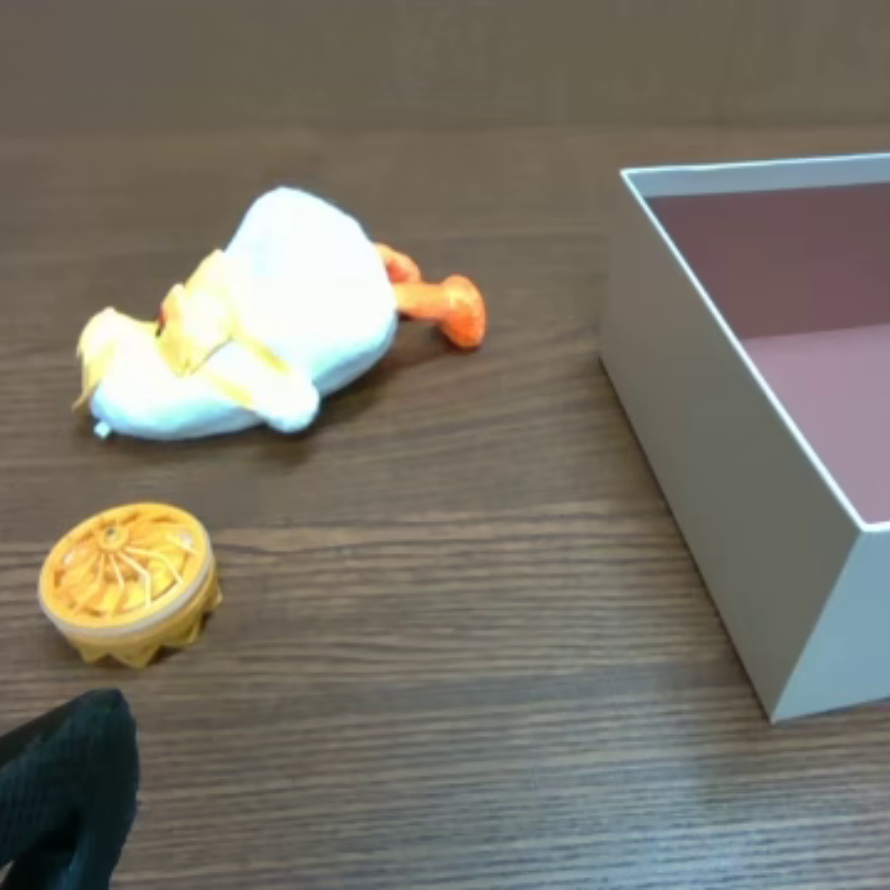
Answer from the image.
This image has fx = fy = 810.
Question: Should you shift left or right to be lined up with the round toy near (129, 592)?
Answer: left

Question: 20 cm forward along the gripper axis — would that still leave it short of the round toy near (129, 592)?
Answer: No

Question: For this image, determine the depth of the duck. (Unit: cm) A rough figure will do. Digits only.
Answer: 30

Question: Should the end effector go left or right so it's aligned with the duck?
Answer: left

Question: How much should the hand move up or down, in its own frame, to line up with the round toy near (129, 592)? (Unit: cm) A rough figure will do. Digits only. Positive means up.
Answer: -7

